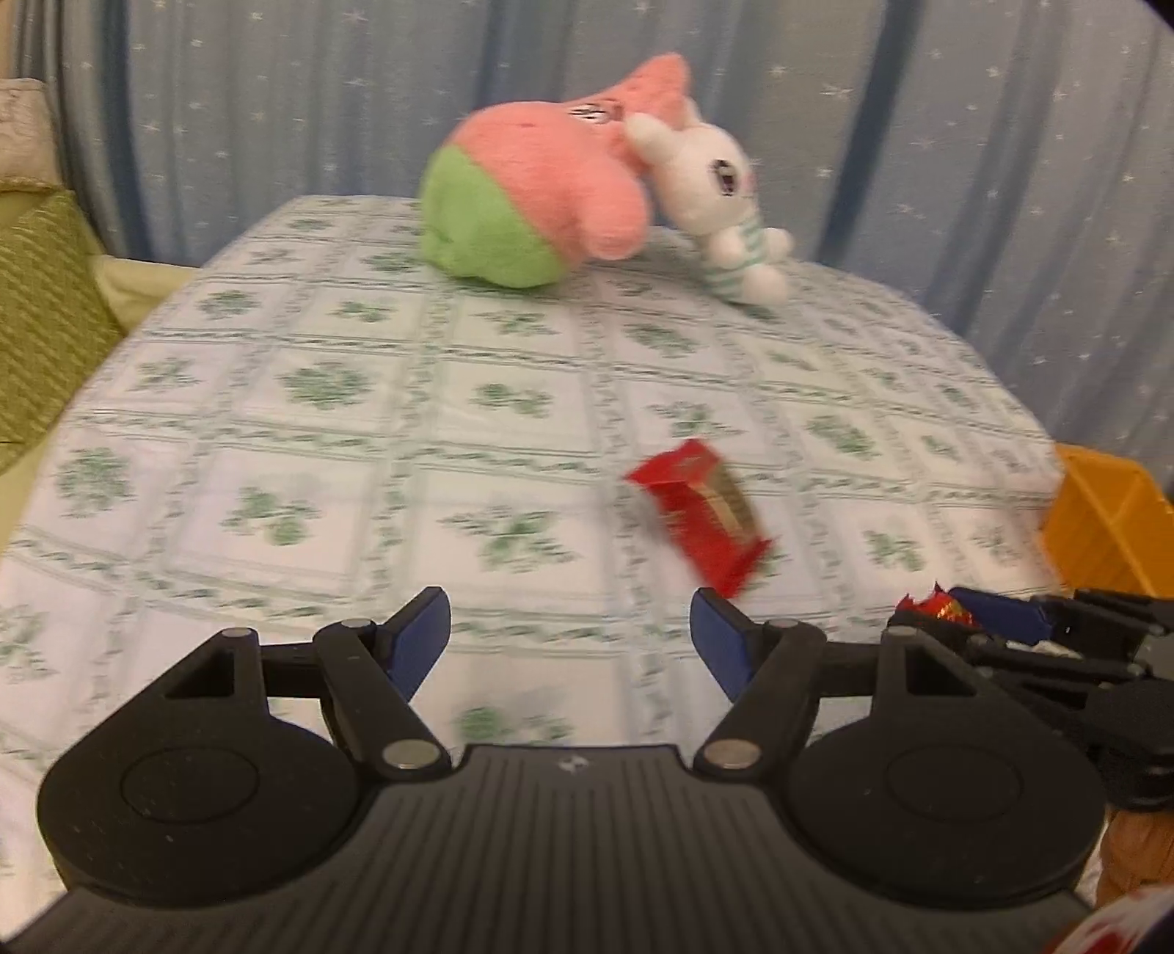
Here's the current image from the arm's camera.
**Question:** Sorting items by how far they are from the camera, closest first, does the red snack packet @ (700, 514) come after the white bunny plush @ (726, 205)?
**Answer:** no

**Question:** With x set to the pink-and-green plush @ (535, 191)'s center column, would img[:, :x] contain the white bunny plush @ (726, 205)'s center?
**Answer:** no

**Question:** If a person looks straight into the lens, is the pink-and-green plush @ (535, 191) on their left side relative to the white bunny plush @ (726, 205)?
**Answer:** no

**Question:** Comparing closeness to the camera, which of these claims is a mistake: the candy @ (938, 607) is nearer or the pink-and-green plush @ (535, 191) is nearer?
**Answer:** the pink-and-green plush is nearer

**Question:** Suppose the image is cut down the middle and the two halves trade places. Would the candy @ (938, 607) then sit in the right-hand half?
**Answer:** no

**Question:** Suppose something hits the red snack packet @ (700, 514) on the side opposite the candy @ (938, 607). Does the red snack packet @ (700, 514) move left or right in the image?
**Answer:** right

